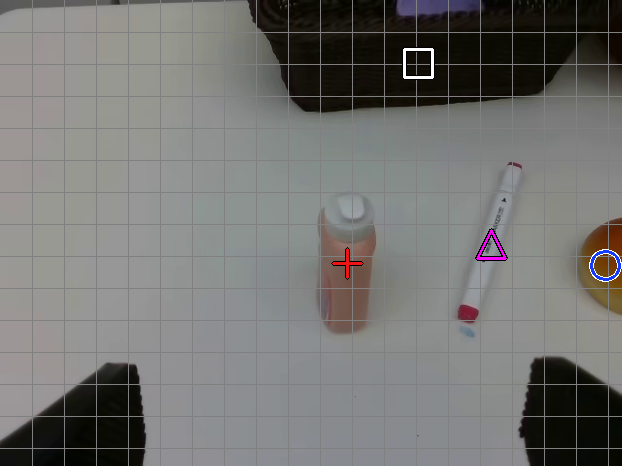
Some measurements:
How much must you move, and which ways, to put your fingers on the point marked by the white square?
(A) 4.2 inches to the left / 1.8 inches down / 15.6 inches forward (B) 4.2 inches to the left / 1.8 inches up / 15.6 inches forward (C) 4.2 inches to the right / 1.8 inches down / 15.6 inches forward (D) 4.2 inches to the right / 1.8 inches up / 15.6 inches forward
D
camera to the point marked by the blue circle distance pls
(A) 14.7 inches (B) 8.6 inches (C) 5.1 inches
A
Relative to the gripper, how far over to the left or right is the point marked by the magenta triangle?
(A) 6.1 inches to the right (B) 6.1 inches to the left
A
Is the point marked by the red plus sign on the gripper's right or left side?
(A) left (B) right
B
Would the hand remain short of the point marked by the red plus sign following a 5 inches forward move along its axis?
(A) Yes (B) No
A
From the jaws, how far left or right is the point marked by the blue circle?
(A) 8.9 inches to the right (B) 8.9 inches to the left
A
